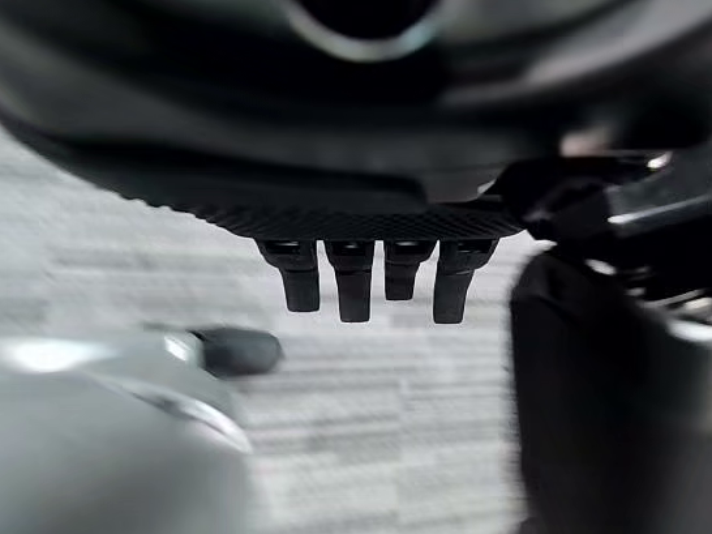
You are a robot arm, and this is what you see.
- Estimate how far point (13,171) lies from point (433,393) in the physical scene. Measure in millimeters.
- 651 millimeters.
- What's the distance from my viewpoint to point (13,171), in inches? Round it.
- 21 inches.
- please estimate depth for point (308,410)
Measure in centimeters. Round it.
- 59 centimeters.
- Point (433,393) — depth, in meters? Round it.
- 0.63 meters.
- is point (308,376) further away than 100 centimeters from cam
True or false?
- False.
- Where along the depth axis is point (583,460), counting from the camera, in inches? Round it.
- 3 inches.
